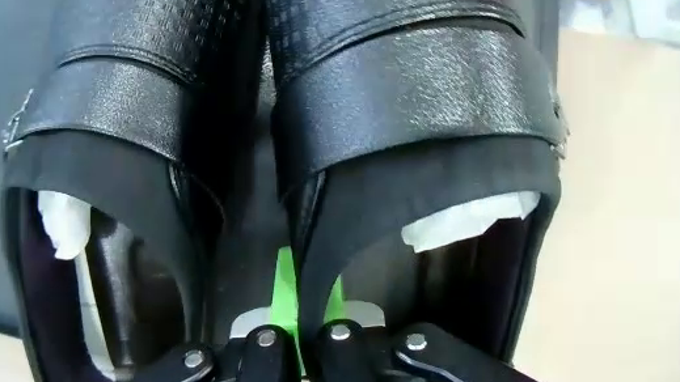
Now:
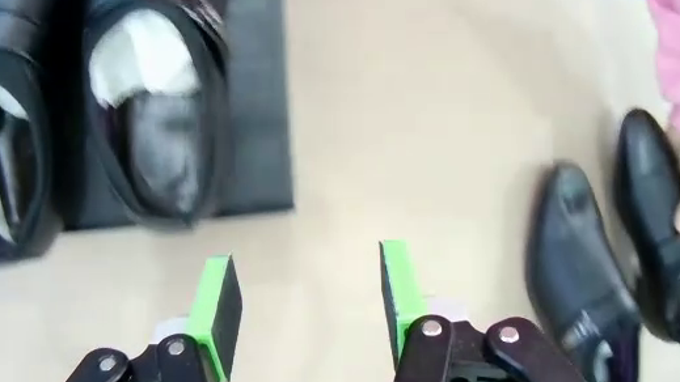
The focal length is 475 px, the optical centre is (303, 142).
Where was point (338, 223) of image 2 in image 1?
[531, 358]
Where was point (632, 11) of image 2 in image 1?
out of view
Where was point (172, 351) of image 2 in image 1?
on the gripper
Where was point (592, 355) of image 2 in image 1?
out of view
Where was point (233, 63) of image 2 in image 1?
hidden
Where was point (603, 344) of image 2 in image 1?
out of view
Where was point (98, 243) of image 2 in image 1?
hidden
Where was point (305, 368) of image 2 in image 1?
out of view
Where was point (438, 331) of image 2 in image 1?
on the gripper
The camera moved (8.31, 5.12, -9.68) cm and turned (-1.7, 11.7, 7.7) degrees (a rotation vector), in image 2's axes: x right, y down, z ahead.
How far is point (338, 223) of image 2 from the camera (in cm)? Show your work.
In image 1: (531, 358)
Lens distortion: too large to triangulate
Depth ≈ 40.3 cm
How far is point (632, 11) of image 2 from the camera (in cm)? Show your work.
In image 1: out of view, so can't triangulate
Depth ≈ 49.4 cm
